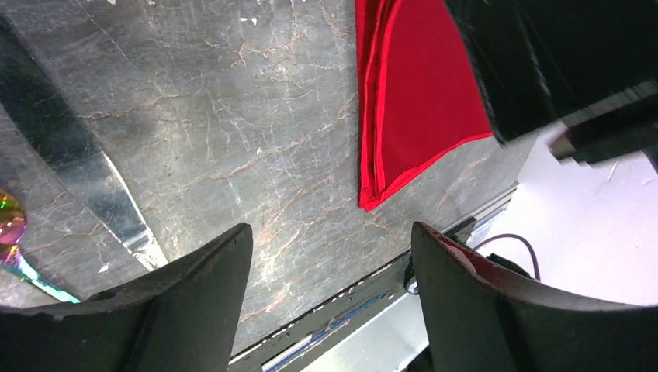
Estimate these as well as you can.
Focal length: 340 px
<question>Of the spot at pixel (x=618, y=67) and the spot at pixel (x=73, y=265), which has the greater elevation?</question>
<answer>the spot at pixel (x=618, y=67)</answer>
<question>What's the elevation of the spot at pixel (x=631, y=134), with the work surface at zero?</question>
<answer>6.1 inches</answer>
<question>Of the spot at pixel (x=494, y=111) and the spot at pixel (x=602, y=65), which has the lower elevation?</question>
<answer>the spot at pixel (x=494, y=111)</answer>
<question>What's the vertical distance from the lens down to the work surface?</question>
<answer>6.4 inches</answer>
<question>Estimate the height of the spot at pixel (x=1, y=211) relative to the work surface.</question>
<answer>0.7 inches</answer>
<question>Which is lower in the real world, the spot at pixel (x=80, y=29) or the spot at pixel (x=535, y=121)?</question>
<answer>the spot at pixel (x=80, y=29)</answer>
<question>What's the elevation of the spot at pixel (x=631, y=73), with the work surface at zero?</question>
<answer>5.7 inches</answer>
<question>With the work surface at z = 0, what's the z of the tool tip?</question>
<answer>3.3 inches</answer>
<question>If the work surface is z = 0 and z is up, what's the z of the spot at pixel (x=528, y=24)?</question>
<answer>4.3 inches</answer>
